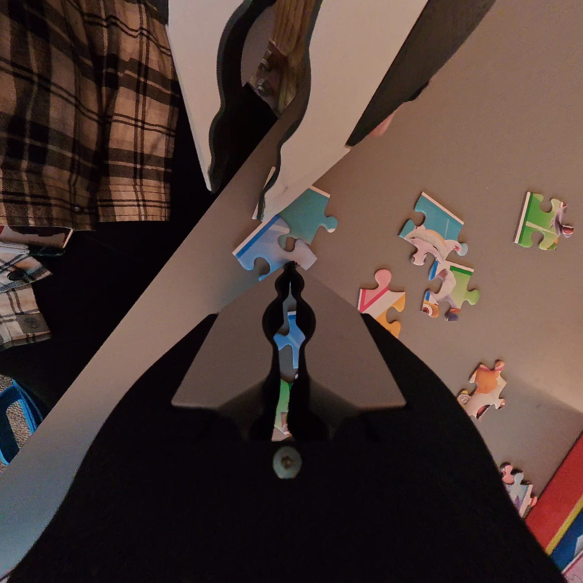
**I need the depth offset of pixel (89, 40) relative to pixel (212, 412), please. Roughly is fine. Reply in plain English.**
Pixel (89, 40) is more remote from the camera than pixel (212, 412) by 5in.

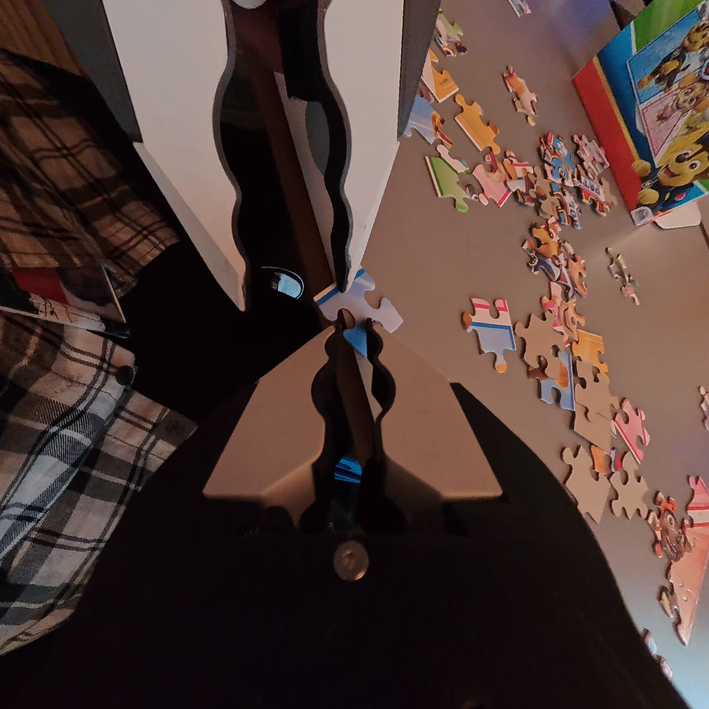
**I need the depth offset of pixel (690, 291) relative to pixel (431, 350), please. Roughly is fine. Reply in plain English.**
Pixel (690, 291) is more remote from the camera than pixel (431, 350) by 7in.

